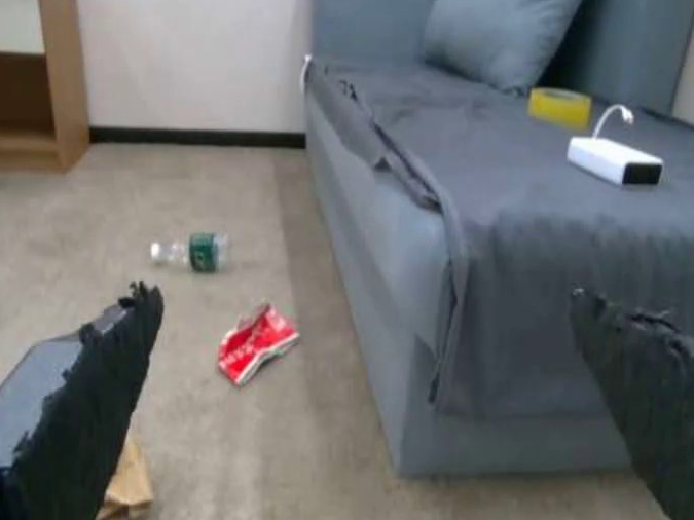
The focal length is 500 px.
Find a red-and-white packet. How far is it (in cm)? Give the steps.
Pixel: (262, 337)
Endpoints: (220, 369), (285, 319)
Apparent span = √((285 - 220)² + (369 - 319)²) = 82 px
Real span ≈ 15.5 cm
Depth = focal length · real span / apparent span = 500 · 15.5 / 82 = 94.5 cm
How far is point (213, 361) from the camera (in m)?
0.906
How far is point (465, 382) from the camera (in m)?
0.564
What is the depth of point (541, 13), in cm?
118.1
